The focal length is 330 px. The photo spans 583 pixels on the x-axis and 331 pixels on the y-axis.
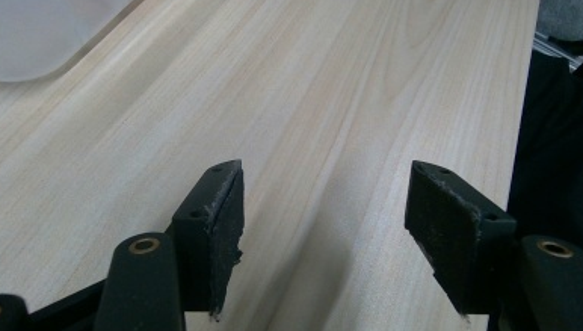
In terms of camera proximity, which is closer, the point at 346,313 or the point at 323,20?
the point at 346,313

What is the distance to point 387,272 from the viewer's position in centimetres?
12.7

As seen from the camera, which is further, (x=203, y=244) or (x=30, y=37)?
(x=30, y=37)

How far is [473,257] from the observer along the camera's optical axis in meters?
0.061

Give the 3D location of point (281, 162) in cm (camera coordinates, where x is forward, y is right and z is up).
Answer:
(13.7, -0.4, 0.1)

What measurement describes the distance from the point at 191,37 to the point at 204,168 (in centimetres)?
6.6

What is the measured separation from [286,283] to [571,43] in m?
1.492

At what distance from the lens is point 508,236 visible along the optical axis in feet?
0.196

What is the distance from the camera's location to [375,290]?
0.124m

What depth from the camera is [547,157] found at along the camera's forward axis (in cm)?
25.0

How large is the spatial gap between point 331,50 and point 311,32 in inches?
0.56

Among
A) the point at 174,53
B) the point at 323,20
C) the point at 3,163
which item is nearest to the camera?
the point at 3,163

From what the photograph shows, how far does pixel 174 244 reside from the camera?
6.9 cm

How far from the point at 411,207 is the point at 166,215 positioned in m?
0.085

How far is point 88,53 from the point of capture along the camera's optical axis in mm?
139

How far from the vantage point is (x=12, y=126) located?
123 millimetres

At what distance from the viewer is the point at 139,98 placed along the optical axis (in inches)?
5.35

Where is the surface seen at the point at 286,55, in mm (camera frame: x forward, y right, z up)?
(158, -2, 53)

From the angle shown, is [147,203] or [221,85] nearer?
[147,203]

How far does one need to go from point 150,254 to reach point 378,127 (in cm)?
11.7

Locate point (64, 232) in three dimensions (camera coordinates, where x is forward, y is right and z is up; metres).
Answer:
(0.113, -0.078, -0.023)

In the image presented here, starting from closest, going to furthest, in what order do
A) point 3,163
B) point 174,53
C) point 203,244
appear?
point 203,244
point 3,163
point 174,53

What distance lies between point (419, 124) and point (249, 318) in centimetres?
11.4
